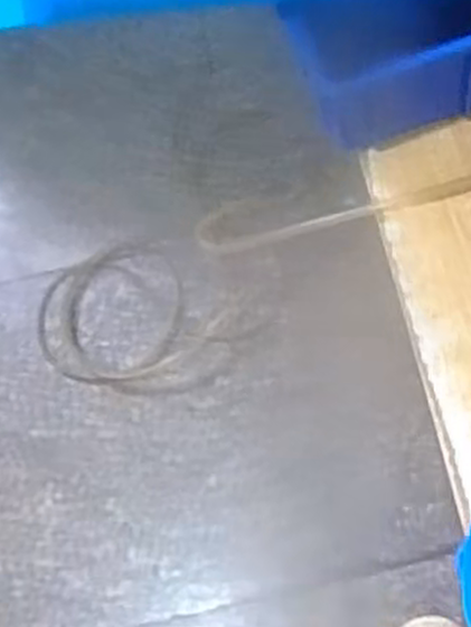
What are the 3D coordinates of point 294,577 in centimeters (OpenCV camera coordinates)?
(9.1, 37.6, 130.8)

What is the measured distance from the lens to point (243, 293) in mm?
1458

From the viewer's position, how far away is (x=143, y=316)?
148.0 cm

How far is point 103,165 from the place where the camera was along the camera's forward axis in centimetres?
160.1

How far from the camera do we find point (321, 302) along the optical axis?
1.425 m

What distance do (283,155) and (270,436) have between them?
47.4 cm

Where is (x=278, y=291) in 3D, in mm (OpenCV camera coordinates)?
(73, -39, 1449)

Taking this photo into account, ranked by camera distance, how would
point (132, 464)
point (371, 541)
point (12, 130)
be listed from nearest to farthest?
point (371, 541)
point (132, 464)
point (12, 130)

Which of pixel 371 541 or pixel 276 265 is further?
pixel 276 265

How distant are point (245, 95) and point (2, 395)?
646mm

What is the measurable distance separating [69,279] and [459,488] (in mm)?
1052

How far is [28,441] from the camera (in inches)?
57.51

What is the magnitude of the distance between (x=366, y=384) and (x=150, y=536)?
397 mm

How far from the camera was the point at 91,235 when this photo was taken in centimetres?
155.7

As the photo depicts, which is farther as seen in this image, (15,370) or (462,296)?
(15,370)

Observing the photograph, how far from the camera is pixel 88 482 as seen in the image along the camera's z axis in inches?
55.85

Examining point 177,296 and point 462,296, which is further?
point 177,296

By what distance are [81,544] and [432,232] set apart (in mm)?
917

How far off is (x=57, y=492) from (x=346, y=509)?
0.453 metres

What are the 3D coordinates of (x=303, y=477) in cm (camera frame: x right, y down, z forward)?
(10.7, 24.4, 133.8)

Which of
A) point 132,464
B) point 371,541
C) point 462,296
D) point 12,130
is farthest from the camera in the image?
point 12,130

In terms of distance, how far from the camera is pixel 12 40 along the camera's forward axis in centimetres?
169.6

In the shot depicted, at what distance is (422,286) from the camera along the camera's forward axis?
636 mm
